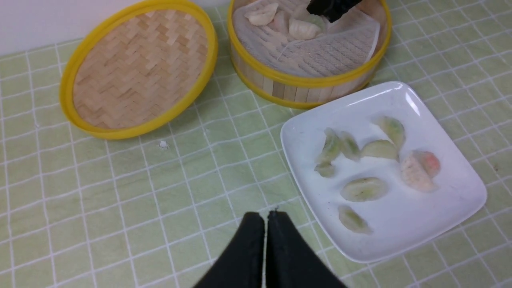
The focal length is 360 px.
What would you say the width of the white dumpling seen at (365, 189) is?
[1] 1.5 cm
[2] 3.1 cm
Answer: 2
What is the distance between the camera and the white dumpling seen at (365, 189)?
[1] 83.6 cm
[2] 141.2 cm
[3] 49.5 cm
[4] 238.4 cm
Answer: 3
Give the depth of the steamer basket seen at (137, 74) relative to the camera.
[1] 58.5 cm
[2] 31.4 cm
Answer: 1
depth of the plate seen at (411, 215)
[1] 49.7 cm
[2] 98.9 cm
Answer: 1
